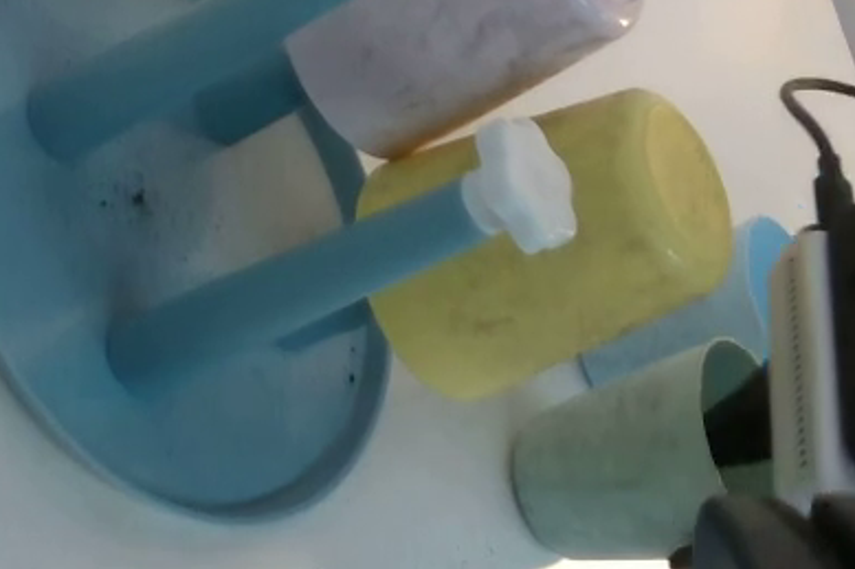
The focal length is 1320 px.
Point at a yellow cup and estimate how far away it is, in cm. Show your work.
Location: (495, 315)
Edges: (378, 321), (714, 162)
Size in the image = sqrt((714 - 378)^2 + (321 - 162)^2) = 372 px
Real size ≈ 10.5 cm
Distance from the camera = focal length * real size / size in the image = 1320 * 10.5 / 372 = 37.3 cm
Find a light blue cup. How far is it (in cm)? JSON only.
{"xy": [735, 315], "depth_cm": 52.6}
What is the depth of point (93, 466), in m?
0.358
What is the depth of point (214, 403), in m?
0.403
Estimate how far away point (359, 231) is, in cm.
33.2
